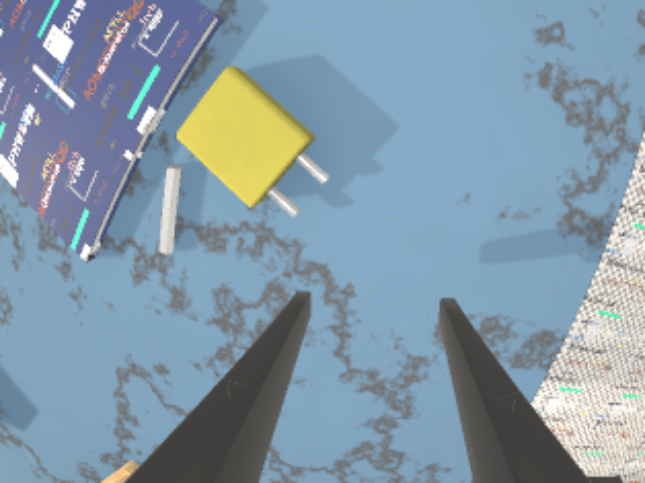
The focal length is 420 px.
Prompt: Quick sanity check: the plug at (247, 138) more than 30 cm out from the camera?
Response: No

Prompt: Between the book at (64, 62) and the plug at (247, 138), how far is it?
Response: 11.3 cm

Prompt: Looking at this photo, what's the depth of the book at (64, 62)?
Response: 17.0 cm

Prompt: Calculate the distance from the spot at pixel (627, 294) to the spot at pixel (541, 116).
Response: 113.4 cm

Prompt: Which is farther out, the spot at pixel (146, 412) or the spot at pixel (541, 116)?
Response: The spot at pixel (146, 412)

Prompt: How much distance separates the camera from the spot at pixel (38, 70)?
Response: 17.3 cm

